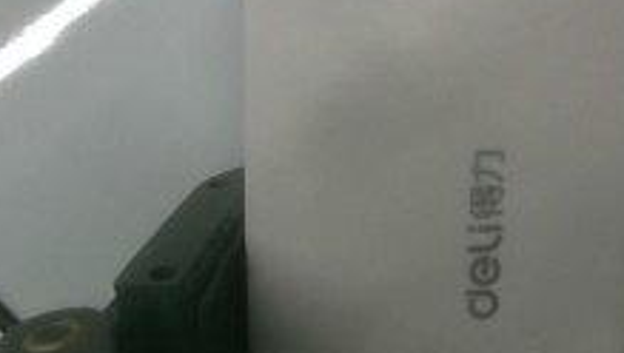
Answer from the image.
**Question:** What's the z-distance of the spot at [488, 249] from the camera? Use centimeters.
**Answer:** 8.2 centimeters

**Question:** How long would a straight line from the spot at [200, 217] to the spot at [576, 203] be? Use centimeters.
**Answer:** 5.1 centimeters

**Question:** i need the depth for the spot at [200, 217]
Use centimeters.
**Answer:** 8.6 centimeters

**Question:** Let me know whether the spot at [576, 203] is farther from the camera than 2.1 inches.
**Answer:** yes

